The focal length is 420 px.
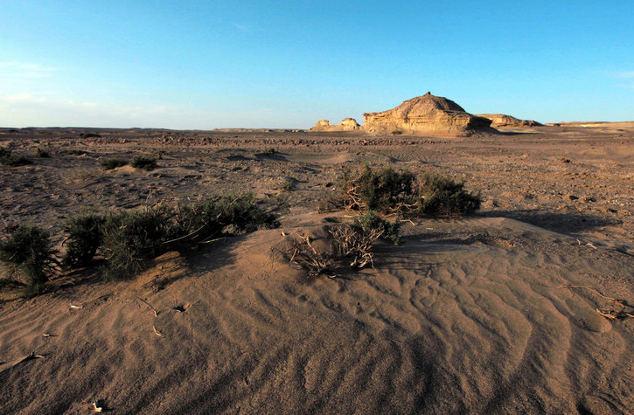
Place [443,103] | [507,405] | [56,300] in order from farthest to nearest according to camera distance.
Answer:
[443,103] > [56,300] > [507,405]

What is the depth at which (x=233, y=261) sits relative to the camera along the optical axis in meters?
3.63

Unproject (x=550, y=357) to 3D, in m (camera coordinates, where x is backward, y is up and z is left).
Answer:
(-2.58, -0.98, -1.52)

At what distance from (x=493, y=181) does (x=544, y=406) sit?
33.6ft

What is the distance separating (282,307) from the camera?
301cm

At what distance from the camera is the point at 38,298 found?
3.49 meters

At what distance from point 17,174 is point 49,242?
35.0 ft

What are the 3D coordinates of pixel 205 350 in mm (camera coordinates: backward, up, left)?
(-2634, -916, 707)

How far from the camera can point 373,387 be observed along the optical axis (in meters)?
2.30

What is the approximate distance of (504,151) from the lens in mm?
20809

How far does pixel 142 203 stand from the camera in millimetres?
9181

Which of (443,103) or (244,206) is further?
(443,103)

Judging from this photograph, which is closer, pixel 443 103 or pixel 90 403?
pixel 90 403

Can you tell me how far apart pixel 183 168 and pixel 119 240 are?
35.9 ft

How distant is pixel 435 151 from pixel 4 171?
691 inches

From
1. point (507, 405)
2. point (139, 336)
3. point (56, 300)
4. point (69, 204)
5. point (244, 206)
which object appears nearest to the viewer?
point (507, 405)

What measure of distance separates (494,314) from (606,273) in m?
1.65

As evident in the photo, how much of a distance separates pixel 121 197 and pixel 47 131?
147 feet

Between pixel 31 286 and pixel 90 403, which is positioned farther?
pixel 31 286

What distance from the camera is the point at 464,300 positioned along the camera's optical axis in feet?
10.5

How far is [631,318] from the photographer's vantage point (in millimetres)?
3030

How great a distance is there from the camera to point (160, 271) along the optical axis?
3615 millimetres

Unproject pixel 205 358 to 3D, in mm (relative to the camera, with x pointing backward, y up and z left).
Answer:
(-2565, -941, 684)
